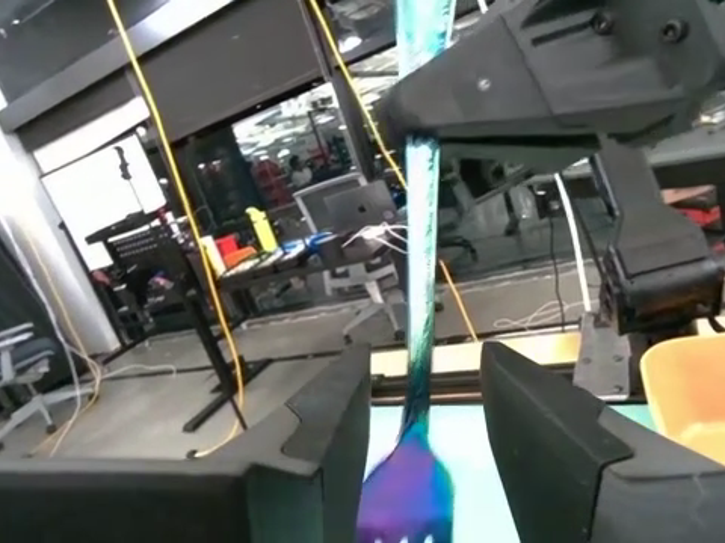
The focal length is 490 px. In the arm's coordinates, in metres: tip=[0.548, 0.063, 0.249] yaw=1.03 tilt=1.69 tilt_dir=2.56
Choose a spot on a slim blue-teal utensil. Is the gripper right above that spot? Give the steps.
Slim blue-teal utensil: at (407, 490)
Spot straight below the gripper: (460, 483)
Offset right in the image: about -0.014 m
Offset up in the image: about 0.001 m
Image right, in the arm's axes = (cos(yaw), sin(yaw)) = (cos(1.03), sin(1.03)) = (0.515, 0.857)
Image up, in the arm's axes = (-sin(yaw), cos(yaw)) = (-0.857, 0.515)
Move = offset right * image right + offset up * image up = -0.014 * (0.515, 0.857) + 0.001 * (-0.857, 0.515) = (-0.008, -0.011) m
Goal = tip + move = (0.548, 0.063) + (-0.008, -0.011) = (0.540, 0.052) m
Length of the move = sqrt((-0.008)^2 + (-0.011)^2) = 0.014 m
Lined up (within 0.02 m)? 0.014 < 0.02, so yes
